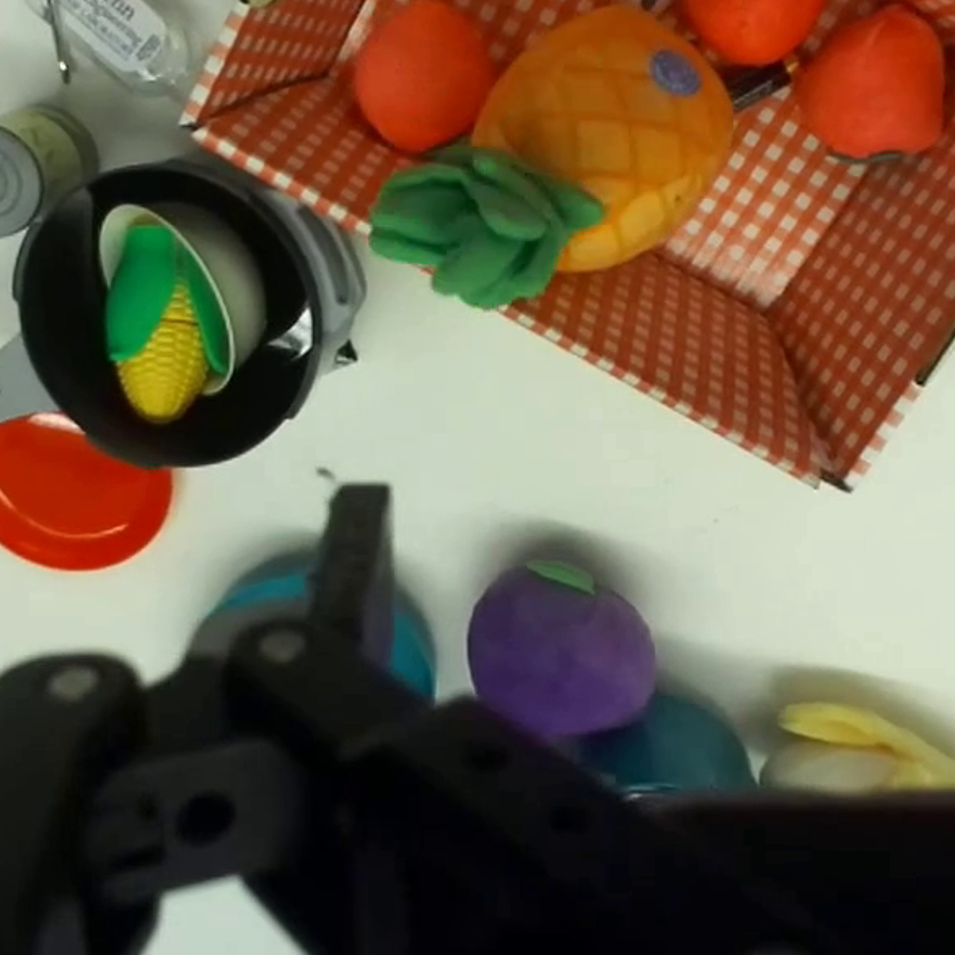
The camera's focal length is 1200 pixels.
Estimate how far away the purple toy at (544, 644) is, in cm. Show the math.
Actual span ≈ 8.4 cm
Edge pixels: (478, 604), (646, 705)
Span in the image = √((646 − 478)² + (705 − 604)²) = 196 px
Distance from the camera = focal length × actual span / span in the image = 1200 × 8.4 / 196 = 51.4 cm
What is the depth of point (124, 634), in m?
0.576
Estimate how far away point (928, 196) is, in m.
0.440
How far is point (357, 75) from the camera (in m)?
0.450
